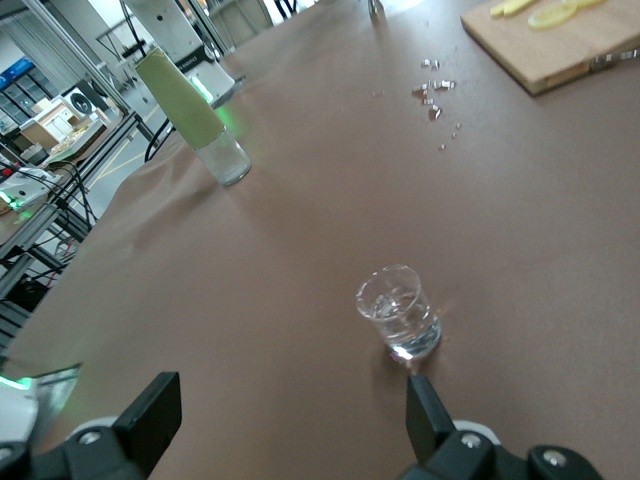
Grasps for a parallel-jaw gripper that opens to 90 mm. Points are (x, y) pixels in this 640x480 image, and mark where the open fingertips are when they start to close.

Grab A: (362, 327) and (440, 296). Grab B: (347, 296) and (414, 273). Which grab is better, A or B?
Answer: A

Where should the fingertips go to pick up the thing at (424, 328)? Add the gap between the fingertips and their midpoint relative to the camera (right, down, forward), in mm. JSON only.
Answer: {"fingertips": [[359, 325], [441, 292]], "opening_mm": 70, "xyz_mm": [61, 54, 307]}

